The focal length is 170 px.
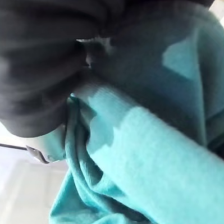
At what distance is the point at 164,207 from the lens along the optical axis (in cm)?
6.0

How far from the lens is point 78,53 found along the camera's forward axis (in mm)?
64

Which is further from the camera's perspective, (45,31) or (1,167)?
(1,167)

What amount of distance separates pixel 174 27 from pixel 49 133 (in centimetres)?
6.8

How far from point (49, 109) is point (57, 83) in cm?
1.1

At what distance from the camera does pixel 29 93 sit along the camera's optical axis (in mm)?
61

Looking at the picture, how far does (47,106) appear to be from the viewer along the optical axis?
67 mm

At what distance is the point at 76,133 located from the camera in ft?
0.269

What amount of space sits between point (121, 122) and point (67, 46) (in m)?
0.034

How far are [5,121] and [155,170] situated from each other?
0.061m

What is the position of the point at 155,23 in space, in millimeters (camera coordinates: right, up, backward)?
(17, 34, -67)

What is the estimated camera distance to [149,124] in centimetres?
6.4

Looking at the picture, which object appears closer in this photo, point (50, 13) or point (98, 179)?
point (50, 13)

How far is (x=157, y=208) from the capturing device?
0.202ft

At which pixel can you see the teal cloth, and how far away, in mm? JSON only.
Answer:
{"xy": [159, 159], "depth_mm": 61}

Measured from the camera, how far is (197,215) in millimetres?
54

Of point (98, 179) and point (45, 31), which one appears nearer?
point (45, 31)

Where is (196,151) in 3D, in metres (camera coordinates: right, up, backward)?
(0.028, -0.013, -0.058)
